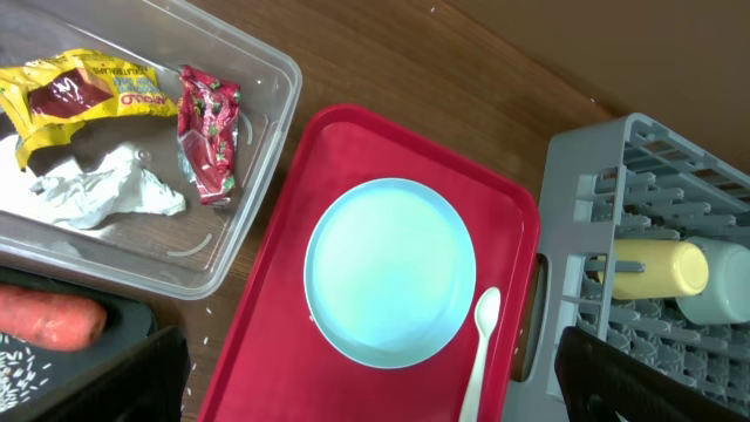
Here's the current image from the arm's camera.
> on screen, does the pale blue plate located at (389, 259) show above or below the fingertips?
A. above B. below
A
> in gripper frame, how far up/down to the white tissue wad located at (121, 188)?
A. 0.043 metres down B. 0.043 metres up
A
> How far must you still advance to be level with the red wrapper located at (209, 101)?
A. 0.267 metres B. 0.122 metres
A
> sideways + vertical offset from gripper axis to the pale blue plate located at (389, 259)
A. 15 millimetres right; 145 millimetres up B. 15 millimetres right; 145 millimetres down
B
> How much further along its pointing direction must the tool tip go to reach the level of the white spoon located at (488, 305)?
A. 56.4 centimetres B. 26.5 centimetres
B
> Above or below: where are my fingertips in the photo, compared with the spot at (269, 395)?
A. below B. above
B
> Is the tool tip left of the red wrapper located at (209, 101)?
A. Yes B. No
B
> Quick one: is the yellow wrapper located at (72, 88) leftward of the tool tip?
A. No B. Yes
B
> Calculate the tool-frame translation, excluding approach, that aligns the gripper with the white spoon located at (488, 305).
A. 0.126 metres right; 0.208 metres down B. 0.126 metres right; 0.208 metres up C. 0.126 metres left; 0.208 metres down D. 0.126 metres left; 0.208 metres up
A
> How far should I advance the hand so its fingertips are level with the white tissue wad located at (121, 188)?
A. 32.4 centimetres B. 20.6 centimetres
B
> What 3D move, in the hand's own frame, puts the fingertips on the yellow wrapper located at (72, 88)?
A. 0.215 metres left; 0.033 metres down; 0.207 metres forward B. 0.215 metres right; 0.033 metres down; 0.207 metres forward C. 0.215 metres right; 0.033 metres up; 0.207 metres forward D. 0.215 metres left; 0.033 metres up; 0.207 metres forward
D
